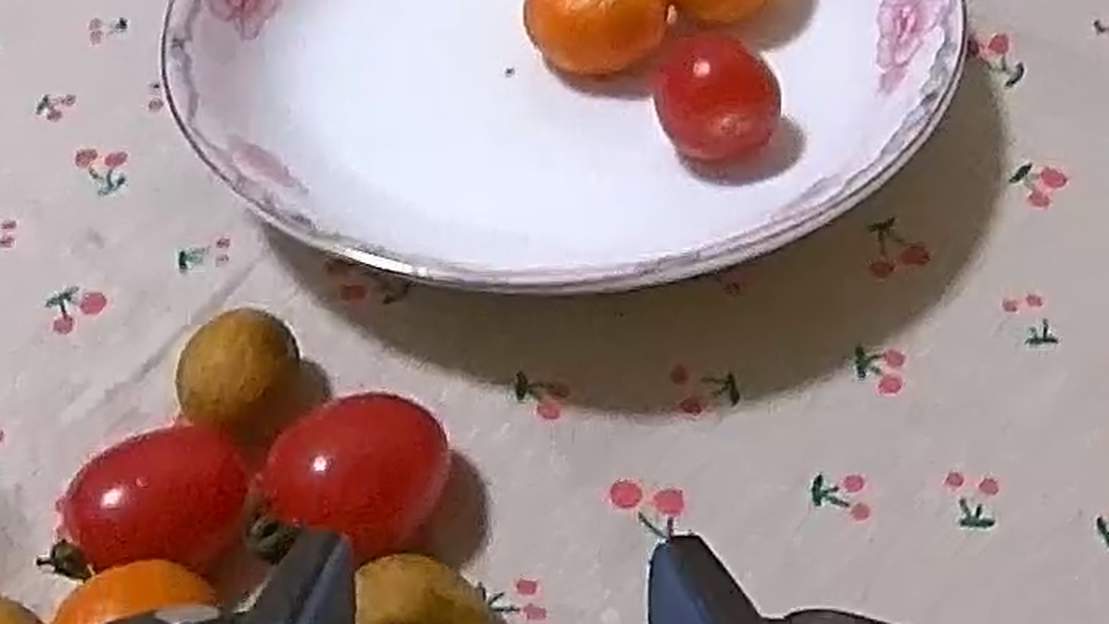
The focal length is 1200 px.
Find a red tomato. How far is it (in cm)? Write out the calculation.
Pixel: (712, 87)
Edges: (716, 32), (716, 162)
Size in the image = 162 - 32 = 130 px
Real size ~ 2.8 cm
Distance = focal length * real size / size in the image = 1200 * 2.8 / 130 = 25.8 cm
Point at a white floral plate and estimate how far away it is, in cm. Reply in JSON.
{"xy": [357, 79], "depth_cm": 28.9}
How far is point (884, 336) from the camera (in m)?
0.23
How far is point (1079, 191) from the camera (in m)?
0.25
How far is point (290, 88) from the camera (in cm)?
28.2
